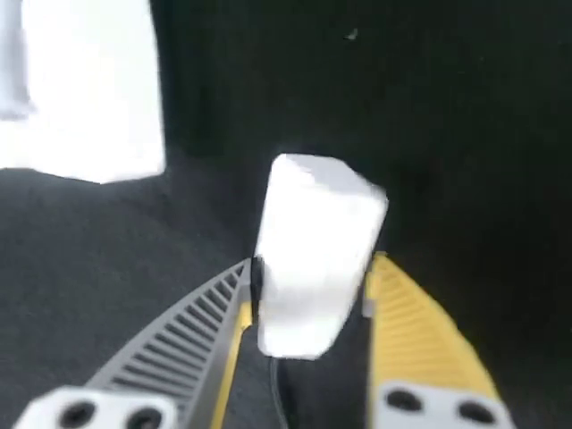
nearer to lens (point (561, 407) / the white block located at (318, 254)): the white block located at (318, 254)
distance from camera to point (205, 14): 10 centimetres
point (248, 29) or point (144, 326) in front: point (248, 29)
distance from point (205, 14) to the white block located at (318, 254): 7 centimetres
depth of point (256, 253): 12 centimetres
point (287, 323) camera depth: 12 centimetres
